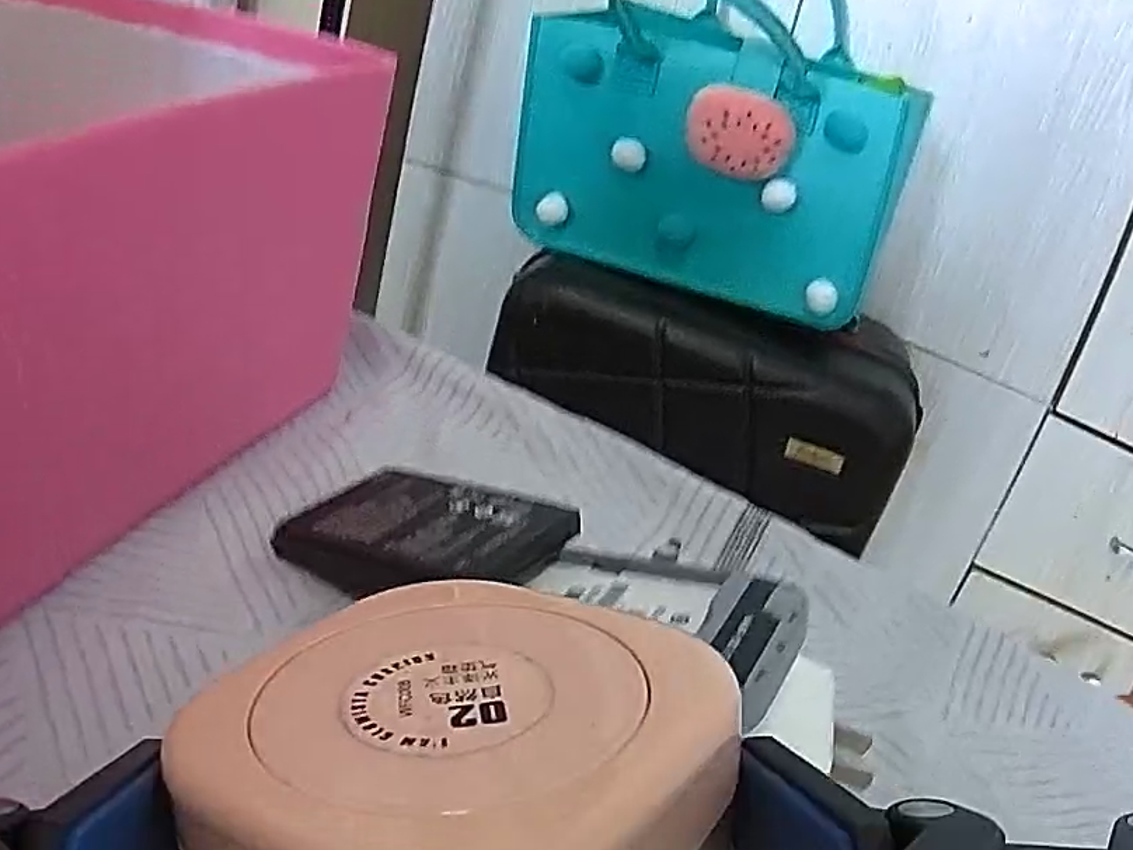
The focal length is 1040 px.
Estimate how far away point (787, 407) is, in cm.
77.0
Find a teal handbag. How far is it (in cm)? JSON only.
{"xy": [689, 154], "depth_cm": 72.6}
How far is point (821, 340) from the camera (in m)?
0.806
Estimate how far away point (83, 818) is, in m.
0.099
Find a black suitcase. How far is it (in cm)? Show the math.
Position in the image: (805, 420)
Edges: (523, 267), (906, 460)
Size in pixels = sqrt((906 - 523)^2 + (460 - 267)^2) = 429 px
Physical size: about 34.4 cm
Distance from the camera = focal length * physical size / size in pixels = 1040 * 34.4 / 429 = 83.4 cm
